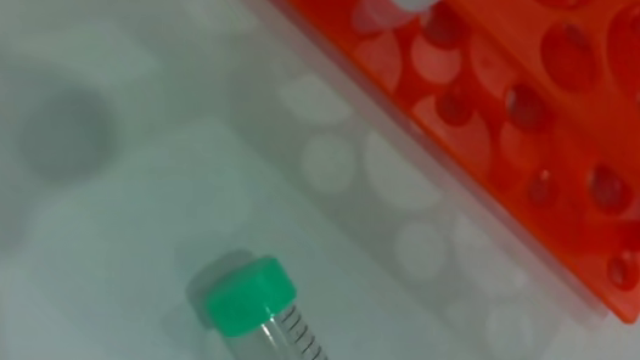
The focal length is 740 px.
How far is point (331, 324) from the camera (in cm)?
19.7
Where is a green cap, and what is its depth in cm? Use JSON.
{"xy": [257, 291], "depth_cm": 17.2}
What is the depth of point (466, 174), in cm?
21.9
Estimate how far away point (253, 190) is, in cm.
19.6
